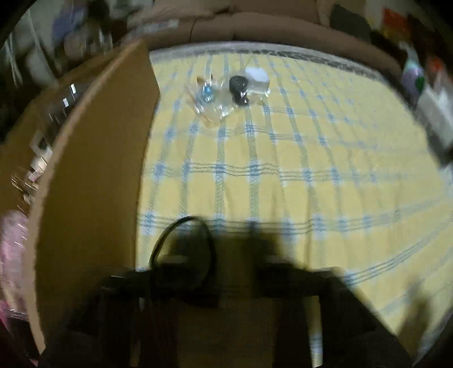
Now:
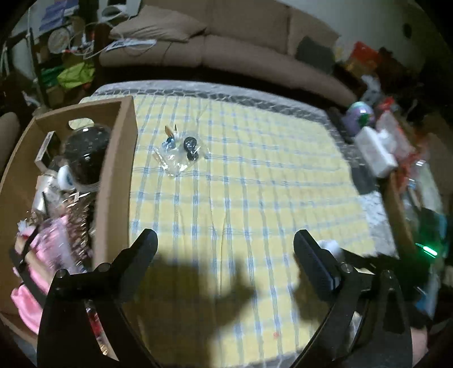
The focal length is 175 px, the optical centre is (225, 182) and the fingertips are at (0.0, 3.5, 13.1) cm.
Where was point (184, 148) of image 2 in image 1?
[230, 89]
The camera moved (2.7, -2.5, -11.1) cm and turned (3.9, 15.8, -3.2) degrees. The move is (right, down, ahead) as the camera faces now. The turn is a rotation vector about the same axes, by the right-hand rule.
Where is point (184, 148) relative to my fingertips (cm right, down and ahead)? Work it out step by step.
In image 1: (230, 89)
Lens distortion: too large to triangulate
Estimated depth ≈ 30.5 cm
Right of the camera = (x - centre x) * depth / focal length = (184 - 225) * 30.5 / 175 = -7.1 cm
Down from the camera = (y - centre y) * depth / focal length = (148 - 182) * 30.5 / 175 = -5.9 cm
From the fingertips = (right, down, depth) - fingertips = (-7.1, -5.9, 30.5) - (0.0, 3.5, 13.1) = (-7.1, -9.4, 17.4) cm
Between the fingers? no
